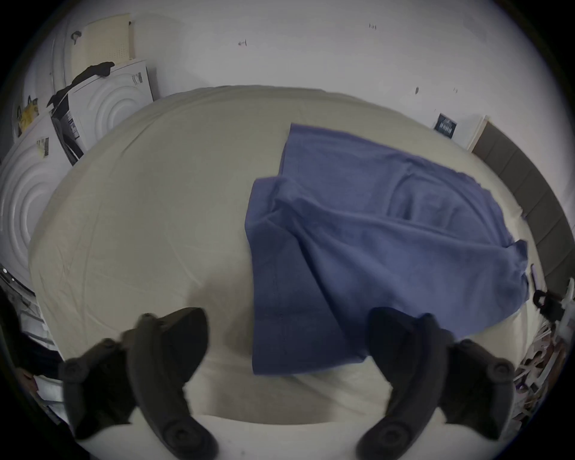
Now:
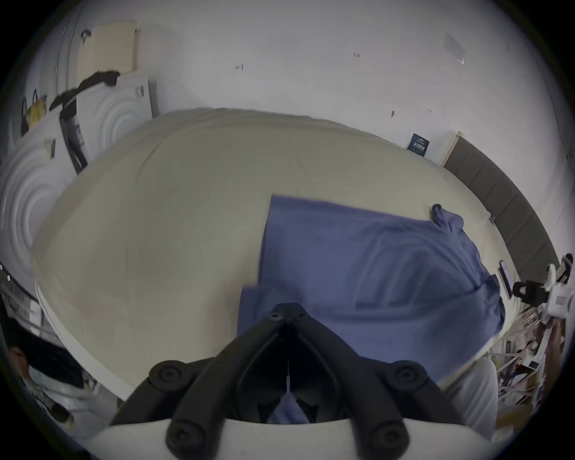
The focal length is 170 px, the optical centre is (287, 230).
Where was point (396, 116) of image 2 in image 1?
[419, 93]
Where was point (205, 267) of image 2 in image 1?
[183, 229]
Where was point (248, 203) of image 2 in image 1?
[253, 153]
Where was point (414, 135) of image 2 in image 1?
[440, 115]
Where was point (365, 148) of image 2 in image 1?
[392, 118]
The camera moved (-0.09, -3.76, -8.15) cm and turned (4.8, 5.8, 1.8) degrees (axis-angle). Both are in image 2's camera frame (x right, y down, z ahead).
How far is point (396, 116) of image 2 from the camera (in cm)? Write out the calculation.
In image 1: (419, 93)
Lens distortion: too large to triangulate
Depth by eye ≈ 76.7 cm
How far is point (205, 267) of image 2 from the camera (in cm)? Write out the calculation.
In image 1: (183, 229)
Lens distortion: too large to triangulate
Depth by eye ≈ 21.5 cm
